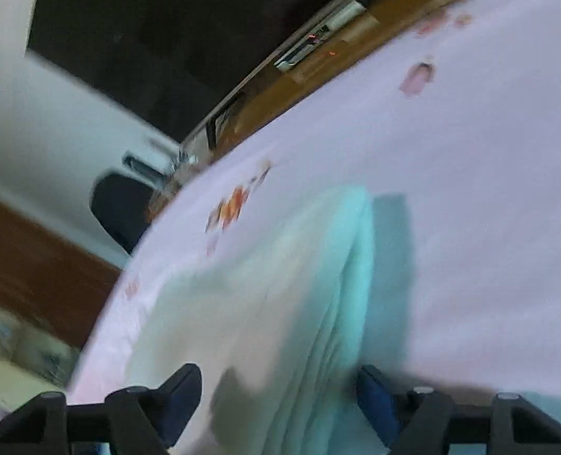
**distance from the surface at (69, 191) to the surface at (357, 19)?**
246.0 cm

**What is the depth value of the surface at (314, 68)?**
81.4 cm

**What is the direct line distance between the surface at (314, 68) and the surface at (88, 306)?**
296.9 cm

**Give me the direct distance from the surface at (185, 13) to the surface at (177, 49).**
12.8 cm

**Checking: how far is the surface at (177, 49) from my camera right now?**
95.1 cm

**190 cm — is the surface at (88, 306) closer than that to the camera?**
no

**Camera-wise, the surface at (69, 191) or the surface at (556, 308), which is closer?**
the surface at (556, 308)

